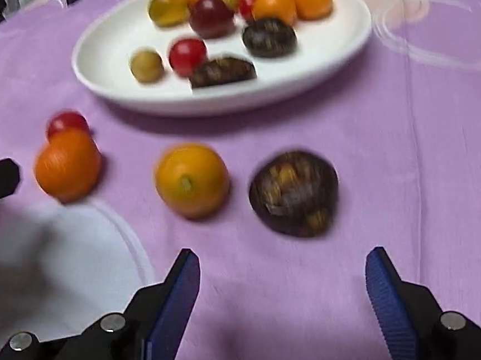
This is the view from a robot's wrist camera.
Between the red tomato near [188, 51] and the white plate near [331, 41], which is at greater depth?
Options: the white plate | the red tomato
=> the white plate
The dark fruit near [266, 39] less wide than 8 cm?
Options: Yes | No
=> Yes
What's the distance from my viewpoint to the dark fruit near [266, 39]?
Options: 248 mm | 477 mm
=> 248 mm
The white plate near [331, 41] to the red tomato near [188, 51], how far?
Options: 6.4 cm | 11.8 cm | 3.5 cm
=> 11.8 cm
